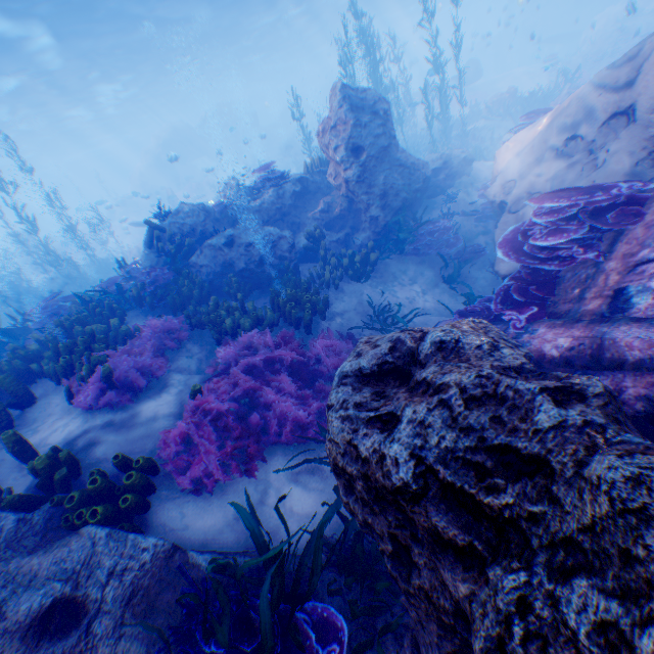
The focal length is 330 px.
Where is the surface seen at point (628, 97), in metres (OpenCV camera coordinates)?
(4.92, -3.74, 5.32)

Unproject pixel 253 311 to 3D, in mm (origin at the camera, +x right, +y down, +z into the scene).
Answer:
(-1602, -347, 7168)

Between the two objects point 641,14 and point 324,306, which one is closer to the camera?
point 324,306

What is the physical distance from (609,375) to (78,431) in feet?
21.7

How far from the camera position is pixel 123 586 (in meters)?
3.08

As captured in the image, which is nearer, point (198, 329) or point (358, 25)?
point (198, 329)

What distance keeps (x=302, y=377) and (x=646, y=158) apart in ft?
21.3

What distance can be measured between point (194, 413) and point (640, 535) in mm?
5147

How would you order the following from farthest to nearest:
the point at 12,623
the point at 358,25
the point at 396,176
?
the point at 358,25 > the point at 396,176 > the point at 12,623

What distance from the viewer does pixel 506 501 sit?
4.94 feet

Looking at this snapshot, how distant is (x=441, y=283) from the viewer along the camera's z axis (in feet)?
28.9

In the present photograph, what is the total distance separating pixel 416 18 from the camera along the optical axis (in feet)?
176

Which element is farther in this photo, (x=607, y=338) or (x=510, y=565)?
(x=607, y=338)

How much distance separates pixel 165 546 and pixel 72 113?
153 ft

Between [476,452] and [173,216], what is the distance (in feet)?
34.4

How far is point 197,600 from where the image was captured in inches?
100

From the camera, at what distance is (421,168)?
32.3 ft

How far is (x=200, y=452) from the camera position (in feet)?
14.8

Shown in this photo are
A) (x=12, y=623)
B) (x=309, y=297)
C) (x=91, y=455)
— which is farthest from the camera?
(x=309, y=297)

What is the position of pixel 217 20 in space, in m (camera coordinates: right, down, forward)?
(-8.43, -23.49, 25.09)

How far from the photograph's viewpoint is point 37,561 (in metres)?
3.02

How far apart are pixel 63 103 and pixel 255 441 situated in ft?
134

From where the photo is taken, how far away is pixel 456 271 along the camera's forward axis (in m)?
8.48
